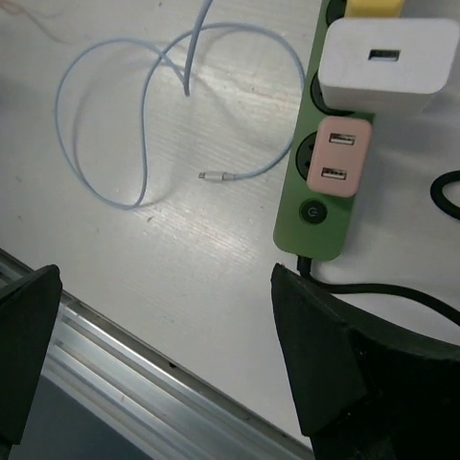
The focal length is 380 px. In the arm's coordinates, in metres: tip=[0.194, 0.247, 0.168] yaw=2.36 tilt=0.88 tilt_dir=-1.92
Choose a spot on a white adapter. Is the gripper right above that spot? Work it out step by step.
White adapter: pixel (385, 57)
Where the gripper would land: (266, 234)
Error right in the image ≈ 0.075 m
Error up in the image ≈ 0.094 m
Image right, in the arm's axes = (cos(yaw), sin(yaw)) = (cos(2.36), sin(2.36)) = (-0.710, 0.704)
Image up, in the arm's axes = (-sin(yaw), cos(yaw)) = (-0.704, -0.710)
Move = error right · image right + error up · image up = 0.075 · (-0.710, 0.704) + 0.094 · (-0.704, -0.710) = (-0.119, -0.014) m
Target = tip + move = (0.194, 0.247) + (-0.119, -0.014) = (0.075, 0.233) m
Distance to move = √((-0.119)² + (-0.014)²) = 0.120 m
Lined up (within 0.02 m)? 0.120 ≥ 0.02, so no
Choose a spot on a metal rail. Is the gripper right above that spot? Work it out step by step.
Metal rail: pixel (149, 369)
Where the gripper would land: (266, 234)
Error right in the image ≈ -0.104 m
Error up in the image ≈ -0.132 m
Image right, in the arm's axes = (cos(yaw), sin(yaw)) = (cos(2.36), sin(2.36)) = (-0.710, 0.704)
Image up, in the arm's axes = (-sin(yaw), cos(yaw)) = (-0.704, -0.710)
Move = error right · image right + error up · image up = -0.104 · (-0.710, 0.704) + (-0.132) · (-0.704, -0.710) = (0.167, 0.021) m
Target = tip + move = (0.194, 0.247) + (0.167, 0.021) = (0.361, 0.268) m
Distance to move = √(0.167² + 0.021²) = 0.168 m
Lined up (within 0.02 m)? 0.168 ≥ 0.02, so no
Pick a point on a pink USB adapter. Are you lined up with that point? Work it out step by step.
Pink USB adapter: pixel (338, 156)
Where the gripper would land: (266, 234)
Error right in the image ≈ 0.055 m
Error up in the image ≈ 0.051 m
Image right, in the arm's axes = (cos(yaw), sin(yaw)) = (cos(2.36), sin(2.36)) = (-0.710, 0.704)
Image up, in the arm's axes = (-sin(yaw), cos(yaw)) = (-0.704, -0.710)
Move = error right · image right + error up · image up = 0.055 · (-0.710, 0.704) + 0.051 · (-0.704, -0.710) = (-0.075, 0.003) m
Target = tip + move = (0.194, 0.247) + (-0.075, 0.003) = (0.119, 0.250) m
Distance to move = √((-0.075)² + 0.003²) = 0.075 m
Lined up (within 0.02 m)? 0.075 ≥ 0.02, so no
